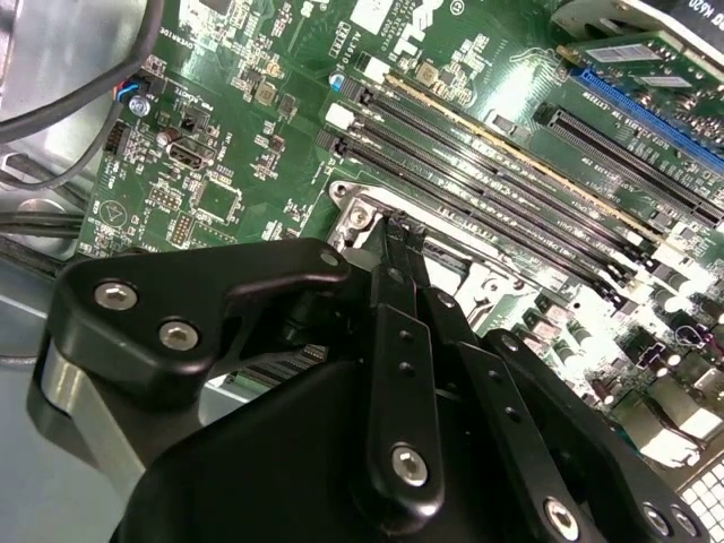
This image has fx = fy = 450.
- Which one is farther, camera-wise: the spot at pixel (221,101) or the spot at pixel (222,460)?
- The spot at pixel (221,101)
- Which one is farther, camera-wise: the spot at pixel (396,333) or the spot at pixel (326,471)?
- The spot at pixel (396,333)
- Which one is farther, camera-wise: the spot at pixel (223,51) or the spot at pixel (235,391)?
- The spot at pixel (235,391)
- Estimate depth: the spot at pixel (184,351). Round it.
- Roughly 0.07 m
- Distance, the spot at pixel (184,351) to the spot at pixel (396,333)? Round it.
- Roughly 0.04 m
